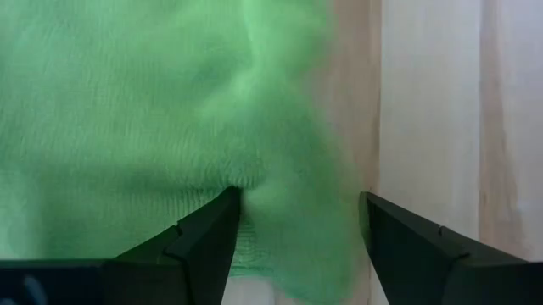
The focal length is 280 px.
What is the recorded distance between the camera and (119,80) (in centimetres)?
11.0

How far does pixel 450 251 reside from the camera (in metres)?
0.061

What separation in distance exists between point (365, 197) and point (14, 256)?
13.6 centimetres

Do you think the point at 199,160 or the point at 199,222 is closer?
the point at 199,222

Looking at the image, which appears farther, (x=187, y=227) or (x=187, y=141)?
(x=187, y=141)

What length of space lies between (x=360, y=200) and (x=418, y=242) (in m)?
0.035

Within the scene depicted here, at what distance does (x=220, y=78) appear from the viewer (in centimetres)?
11.0

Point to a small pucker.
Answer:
[247, 180]

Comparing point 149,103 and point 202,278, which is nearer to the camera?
point 202,278

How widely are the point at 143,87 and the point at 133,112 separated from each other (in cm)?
1.1

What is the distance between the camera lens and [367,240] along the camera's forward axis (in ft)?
0.316

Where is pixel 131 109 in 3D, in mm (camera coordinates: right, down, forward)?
(-57, -18, 109)

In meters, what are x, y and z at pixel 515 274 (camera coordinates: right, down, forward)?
(0.039, 0.020, 0.044)

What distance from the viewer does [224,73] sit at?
0.110 m

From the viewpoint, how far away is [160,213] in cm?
11.2

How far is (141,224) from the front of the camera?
0.112 meters

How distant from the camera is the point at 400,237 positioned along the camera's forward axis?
7.7 centimetres

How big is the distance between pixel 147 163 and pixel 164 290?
6.6cm
